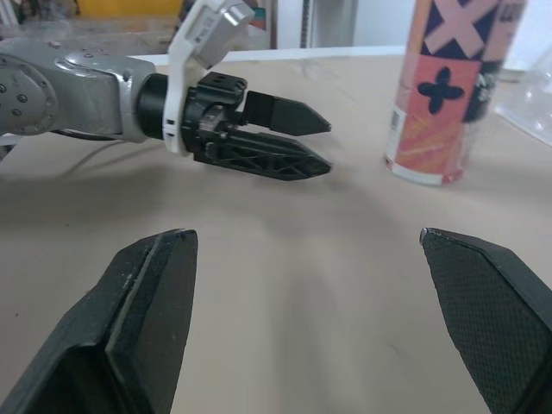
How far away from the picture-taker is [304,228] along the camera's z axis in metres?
0.220

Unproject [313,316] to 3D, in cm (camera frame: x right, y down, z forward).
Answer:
(1.8, 5.4, 16.4)

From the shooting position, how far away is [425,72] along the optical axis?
230 mm

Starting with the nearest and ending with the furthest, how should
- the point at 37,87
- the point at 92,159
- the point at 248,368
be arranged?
the point at 248,368 → the point at 37,87 → the point at 92,159

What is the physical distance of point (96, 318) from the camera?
2.23 inches

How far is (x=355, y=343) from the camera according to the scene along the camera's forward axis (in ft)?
0.497

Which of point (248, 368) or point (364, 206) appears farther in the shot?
point (364, 206)

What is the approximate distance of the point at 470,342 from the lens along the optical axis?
0.077 m

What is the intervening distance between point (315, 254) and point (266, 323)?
5.5 centimetres

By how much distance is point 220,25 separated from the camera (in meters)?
0.200

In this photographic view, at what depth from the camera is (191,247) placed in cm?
9.2

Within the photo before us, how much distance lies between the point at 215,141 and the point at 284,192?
0.066 metres

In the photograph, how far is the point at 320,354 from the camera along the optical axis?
14.8 cm

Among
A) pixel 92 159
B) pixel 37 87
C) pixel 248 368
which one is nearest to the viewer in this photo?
pixel 248 368

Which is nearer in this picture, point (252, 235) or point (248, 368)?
point (248, 368)

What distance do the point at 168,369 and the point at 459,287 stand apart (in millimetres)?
69

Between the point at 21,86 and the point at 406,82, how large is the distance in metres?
0.259

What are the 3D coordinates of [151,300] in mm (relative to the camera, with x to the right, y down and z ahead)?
(-23, 17, 62)

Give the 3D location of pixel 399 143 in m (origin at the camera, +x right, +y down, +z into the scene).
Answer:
(0.097, -0.050, 0.268)

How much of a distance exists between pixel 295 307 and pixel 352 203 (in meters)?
0.101

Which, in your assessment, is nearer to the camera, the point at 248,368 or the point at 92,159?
the point at 248,368

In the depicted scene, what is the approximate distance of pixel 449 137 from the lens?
9.54 inches

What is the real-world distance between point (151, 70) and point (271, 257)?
160 mm
